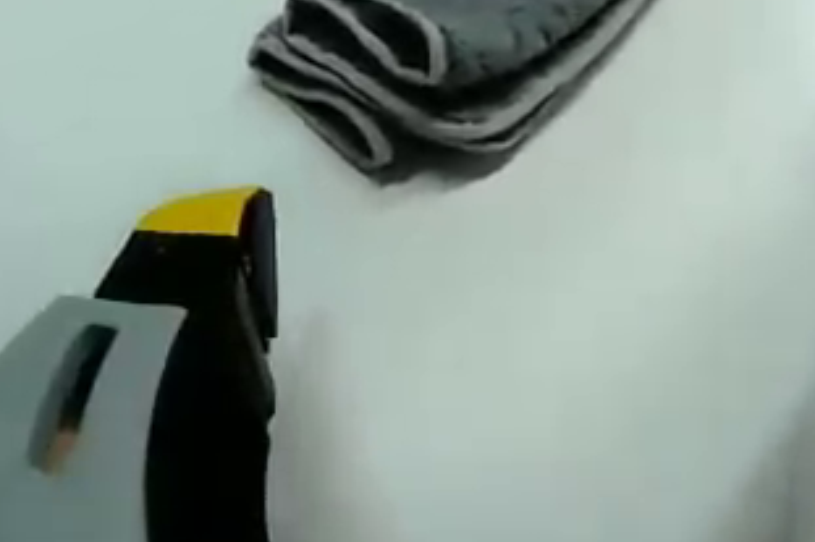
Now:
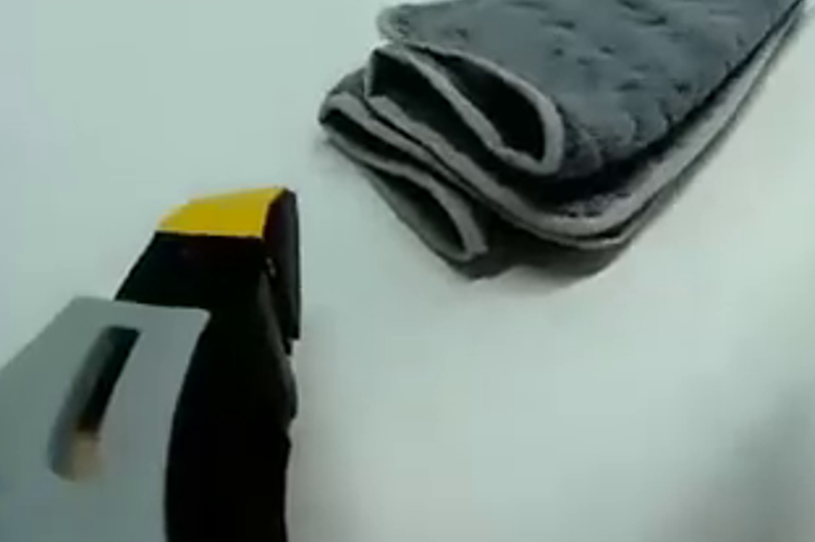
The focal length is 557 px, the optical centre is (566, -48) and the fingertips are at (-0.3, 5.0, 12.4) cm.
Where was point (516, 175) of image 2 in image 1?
[410, 90]
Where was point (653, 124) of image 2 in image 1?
[533, 41]
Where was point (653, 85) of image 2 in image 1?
[536, 9]
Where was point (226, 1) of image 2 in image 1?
out of view
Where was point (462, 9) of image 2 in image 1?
out of view
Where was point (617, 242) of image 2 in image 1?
[507, 145]
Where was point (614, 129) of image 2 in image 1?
[494, 45]
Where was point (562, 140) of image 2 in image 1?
[444, 55]
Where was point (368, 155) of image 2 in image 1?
[290, 87]
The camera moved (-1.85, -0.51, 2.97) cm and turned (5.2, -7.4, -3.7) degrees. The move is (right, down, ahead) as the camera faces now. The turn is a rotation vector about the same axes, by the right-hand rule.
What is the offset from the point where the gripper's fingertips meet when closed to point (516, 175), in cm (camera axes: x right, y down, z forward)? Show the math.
Same point in image 1: (410, 90)
Lens distortion: too large to triangulate
Depth ≈ 16.4 cm
Right of the camera ≈ -1.6 cm
Down from the camera ≈ 7.0 cm
Offset = (right, down, depth) − fingertips = (-1.6, 7.0, 16.4) − (-0.3, 5.0, 12.4) = (-1.3, 2.0, 4.0) cm
Would the fingertips close on that exact spot? no
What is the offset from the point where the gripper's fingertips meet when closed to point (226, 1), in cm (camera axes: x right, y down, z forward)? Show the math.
Same point in image 1: out of view, so can't triangulate
Depth ≈ 27.0 cm
Right of the camera ≈ -19.1 cm
Down from the camera ≈ 2.7 cm
Offset = (right, down, depth) − fingertips = (-19.1, 2.7, 27.0) − (-0.3, 5.0, 12.4) = (-18.8, -2.3, 14.6) cm
Would the fingertips close on that exact spot? no
